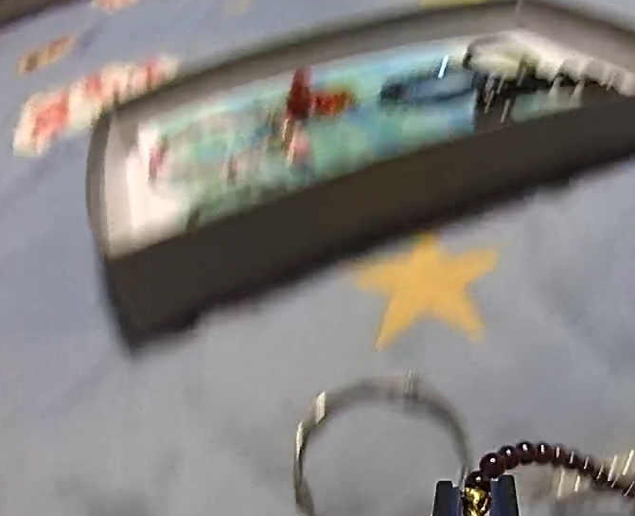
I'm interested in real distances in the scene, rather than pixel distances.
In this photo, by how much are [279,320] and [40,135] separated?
0.309 meters

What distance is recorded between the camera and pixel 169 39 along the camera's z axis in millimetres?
559

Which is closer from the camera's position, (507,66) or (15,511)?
(15,511)

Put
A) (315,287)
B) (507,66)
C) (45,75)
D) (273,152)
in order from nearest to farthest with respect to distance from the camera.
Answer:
(315,287) < (273,152) < (507,66) < (45,75)

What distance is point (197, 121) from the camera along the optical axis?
33.7cm

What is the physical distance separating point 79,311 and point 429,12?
28.8cm

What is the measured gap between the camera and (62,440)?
0.527ft

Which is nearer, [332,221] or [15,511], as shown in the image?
[15,511]

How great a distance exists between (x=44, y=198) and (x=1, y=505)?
0.662 feet

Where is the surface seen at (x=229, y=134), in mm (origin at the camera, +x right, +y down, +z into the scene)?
(-50, -67, 315)

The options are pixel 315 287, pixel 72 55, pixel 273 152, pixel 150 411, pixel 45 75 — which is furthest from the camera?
pixel 72 55

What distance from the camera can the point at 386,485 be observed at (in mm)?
147

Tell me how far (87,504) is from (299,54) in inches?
11.38

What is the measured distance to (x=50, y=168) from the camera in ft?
1.113

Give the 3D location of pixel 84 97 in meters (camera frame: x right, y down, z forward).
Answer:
(-0.196, -0.133, 0.441)

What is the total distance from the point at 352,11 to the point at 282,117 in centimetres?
25.6

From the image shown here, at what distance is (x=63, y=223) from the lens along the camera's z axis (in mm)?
277

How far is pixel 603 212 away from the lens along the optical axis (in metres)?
0.205

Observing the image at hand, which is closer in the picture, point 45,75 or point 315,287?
point 315,287

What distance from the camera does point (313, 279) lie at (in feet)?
0.651

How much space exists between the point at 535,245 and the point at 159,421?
0.456 feet

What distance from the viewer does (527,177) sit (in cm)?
21.9

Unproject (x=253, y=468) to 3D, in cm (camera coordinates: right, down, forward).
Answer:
(-1.9, 5.6, 15.1)
